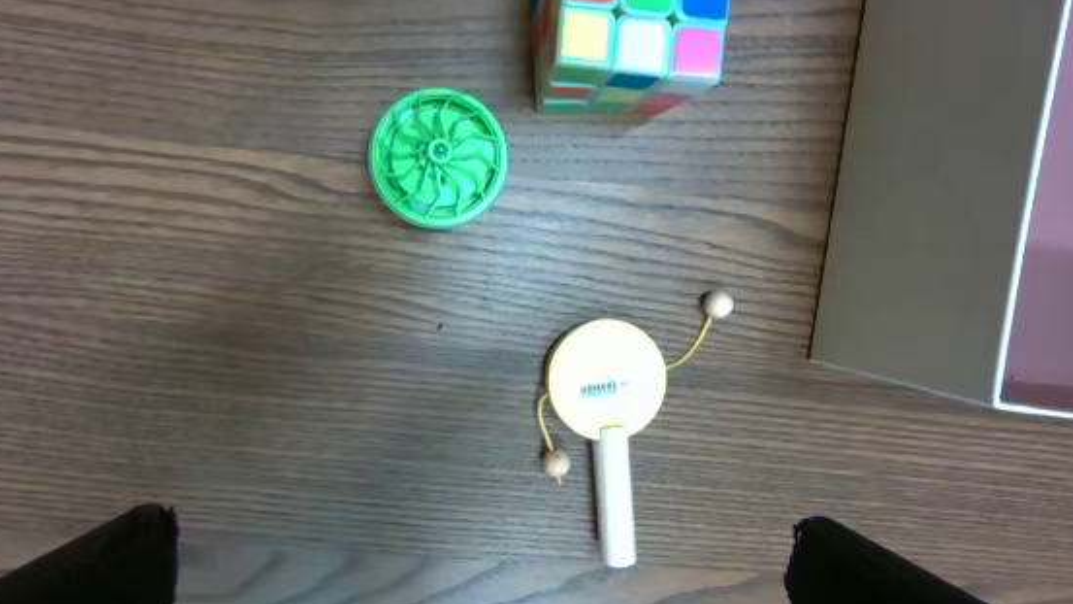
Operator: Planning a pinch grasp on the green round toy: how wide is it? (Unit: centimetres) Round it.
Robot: 5 cm
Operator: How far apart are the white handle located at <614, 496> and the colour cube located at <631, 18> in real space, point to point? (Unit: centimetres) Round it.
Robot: 18 cm
